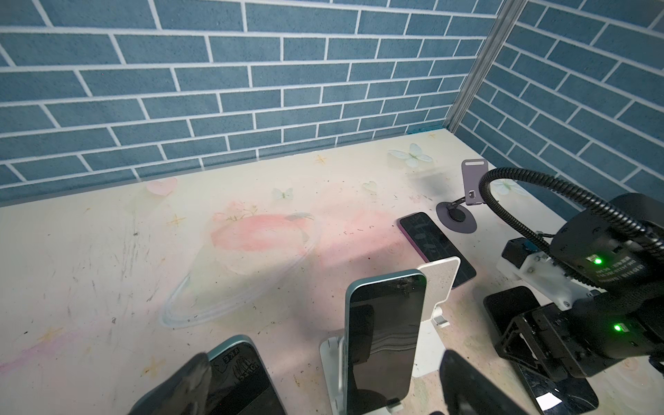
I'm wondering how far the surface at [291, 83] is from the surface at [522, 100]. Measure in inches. 23.3 inches.
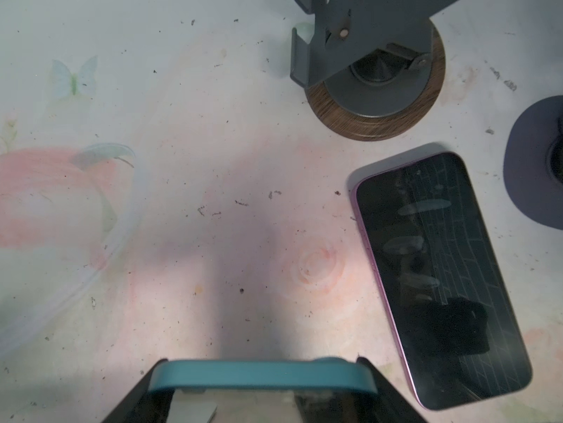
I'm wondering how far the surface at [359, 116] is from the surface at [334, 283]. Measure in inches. 4.3 inches.
